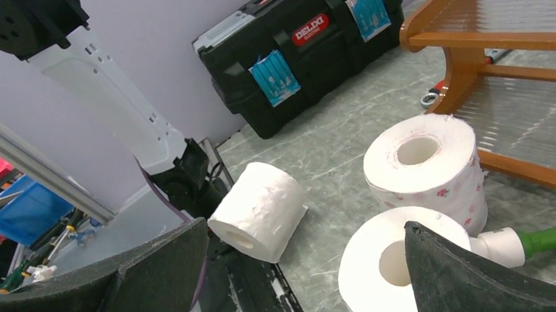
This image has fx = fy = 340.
A horizontal line sweeps up the photo from the bottom edge. Which of the plain white roll @ 420,162 or the white paper towel roll @ 253,221 does it touch first?
the white paper towel roll
To push the white paper towel roll @ 253,221 away from the gripper, which side of it should your hand go on, right or left, as seen from the camera?
right
A vertical line sweeps across the photo from right to left. Which does it reach last, the plain white roll @ 420,162 or the white paper towel roll @ 253,221?
the white paper towel roll
